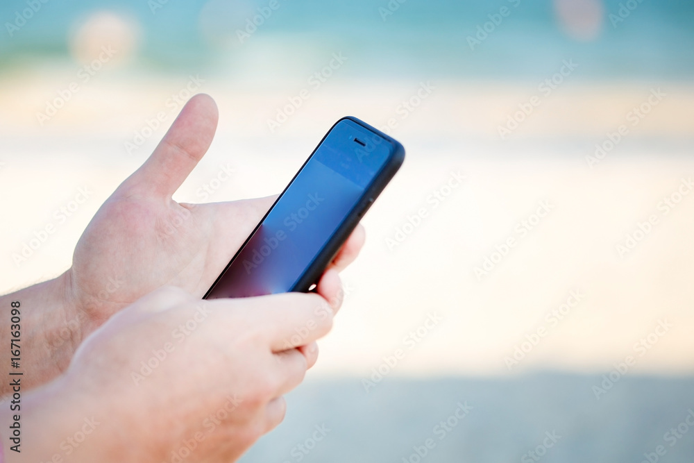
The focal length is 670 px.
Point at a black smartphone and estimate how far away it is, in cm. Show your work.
Pixel: (313, 213)
Opposite edges: (239, 296), (384, 134)
Apparent span = √((384 - 239)² + (296 - 134)²) = 217 px
Real span ≈ 11.0 cm
Depth = focal length × real span / apparent span = 670 × 11.0 / 217 = 34.0 cm
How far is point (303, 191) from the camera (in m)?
0.348
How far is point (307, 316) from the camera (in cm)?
27.8
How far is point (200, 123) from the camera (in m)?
0.364
